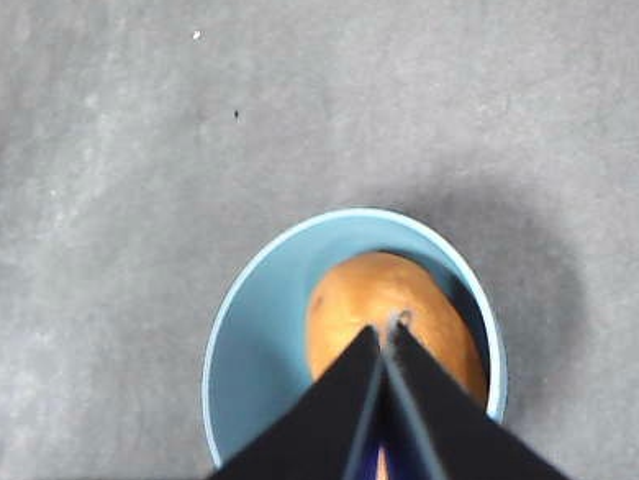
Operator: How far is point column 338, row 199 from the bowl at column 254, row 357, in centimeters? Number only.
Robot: 8.7
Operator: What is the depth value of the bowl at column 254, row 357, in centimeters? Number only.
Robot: 31.0
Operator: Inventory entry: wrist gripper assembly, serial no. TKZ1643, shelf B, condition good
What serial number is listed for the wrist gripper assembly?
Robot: TKZ1643
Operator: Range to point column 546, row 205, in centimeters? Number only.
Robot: 29.6
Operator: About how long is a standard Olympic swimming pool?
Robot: A standard Olympic swimming pool is 50 metres long.
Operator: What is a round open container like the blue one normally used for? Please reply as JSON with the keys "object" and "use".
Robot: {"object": "round open container", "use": "holding food or other small items"}
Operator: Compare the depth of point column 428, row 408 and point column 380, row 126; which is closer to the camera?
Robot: point column 428, row 408
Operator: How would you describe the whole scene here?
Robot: Seen from above, a light blue round container sits on a mottled grey surface and casts a soft shadow to its right. Inside it is a rounded orange-brown item that looks like a potato or something similar. Dark gripper fingers extend from the bottom of the view over the container.
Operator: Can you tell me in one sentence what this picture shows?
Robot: A gripper reaches toward a rounded orange-brown object, which looks like a potato, inside a light blue round container on a grey surface.
